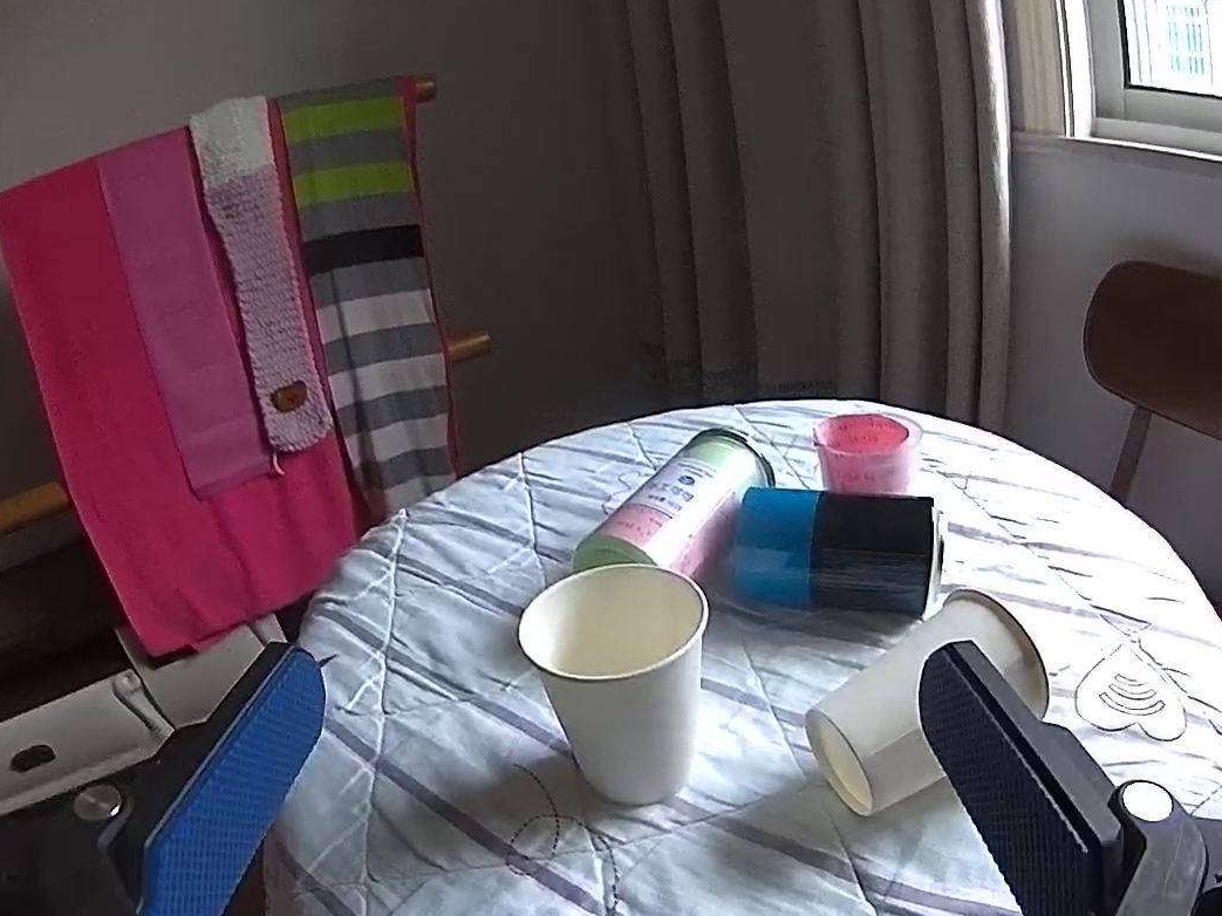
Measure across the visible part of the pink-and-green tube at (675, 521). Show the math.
Physical span ≈ 6.1 cm
Edge pixels: (642, 485), (715, 564)
Span in pixels = sqrt((715 - 642)^2 + (564 - 485)^2) = 108 px
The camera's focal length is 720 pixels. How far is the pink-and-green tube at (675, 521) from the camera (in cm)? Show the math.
Depth = focal length * physical span / span in pixels = 720 * 6.1 / 108 = 40.7 cm
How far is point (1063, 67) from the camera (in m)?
0.745
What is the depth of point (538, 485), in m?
0.565
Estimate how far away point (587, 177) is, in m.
1.584
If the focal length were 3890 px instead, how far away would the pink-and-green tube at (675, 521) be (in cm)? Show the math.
Depth = focal length * physical span / span in pixels = 3890 * 6.1 / 108 = 219.7 cm
